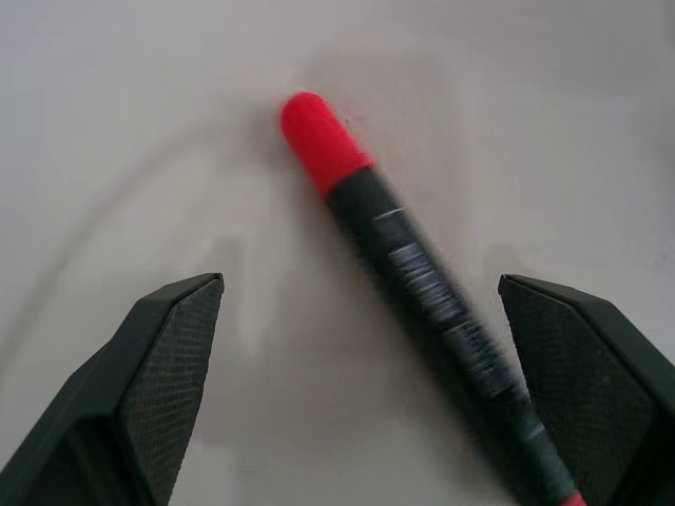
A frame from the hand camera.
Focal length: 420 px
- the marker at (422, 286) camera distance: 10.2cm
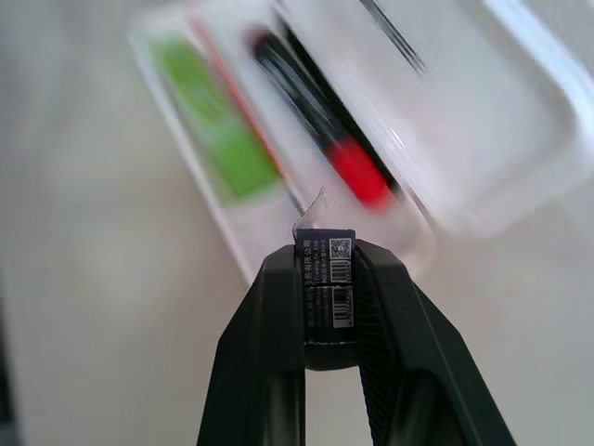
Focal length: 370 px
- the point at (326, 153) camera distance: 19.6cm
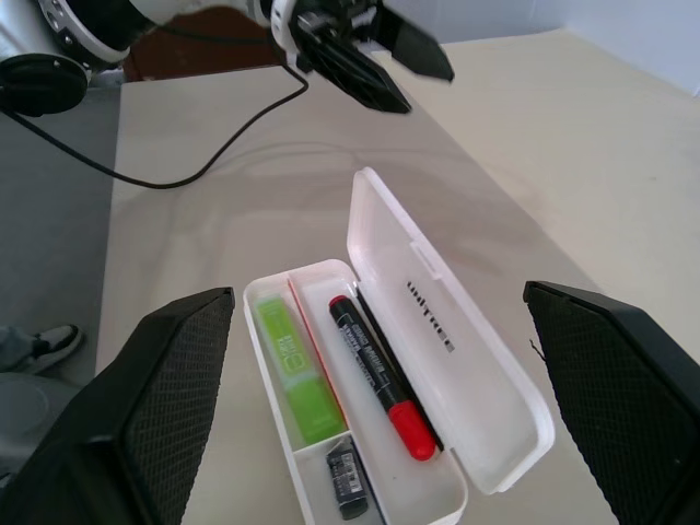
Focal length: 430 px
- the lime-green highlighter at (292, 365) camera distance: 30.2cm
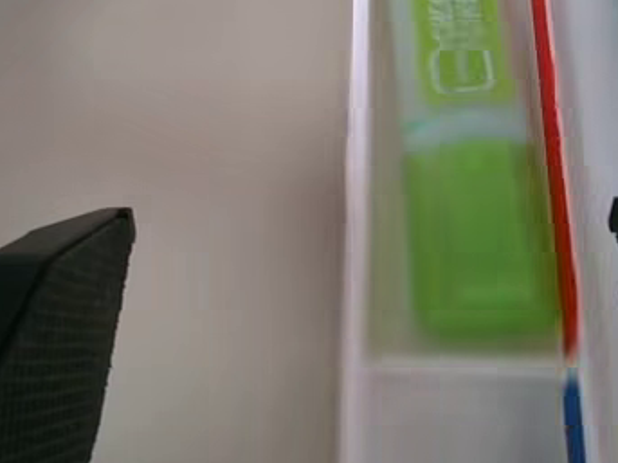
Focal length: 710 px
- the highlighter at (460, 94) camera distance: 15.1cm
